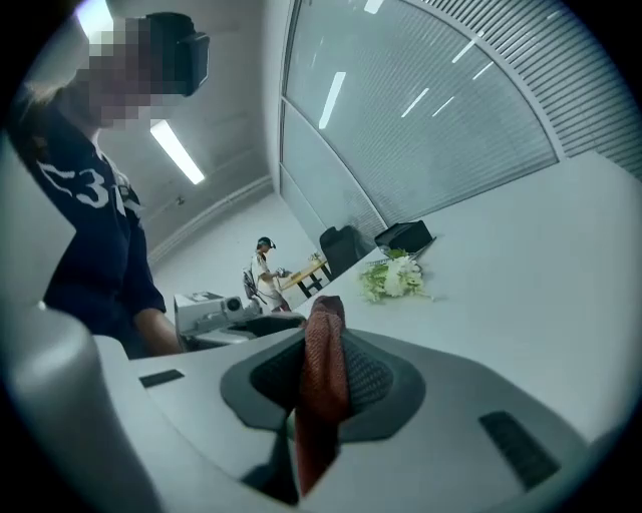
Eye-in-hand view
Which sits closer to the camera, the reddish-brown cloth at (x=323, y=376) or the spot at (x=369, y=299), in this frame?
The reddish-brown cloth at (x=323, y=376).
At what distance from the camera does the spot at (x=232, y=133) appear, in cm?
204.8 cm.
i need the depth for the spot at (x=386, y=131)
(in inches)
25.7 in.
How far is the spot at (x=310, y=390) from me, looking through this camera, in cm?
7.2 cm.
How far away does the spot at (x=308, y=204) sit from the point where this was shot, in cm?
213.8 cm.
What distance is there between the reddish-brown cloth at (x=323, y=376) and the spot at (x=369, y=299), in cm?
29.9 cm.
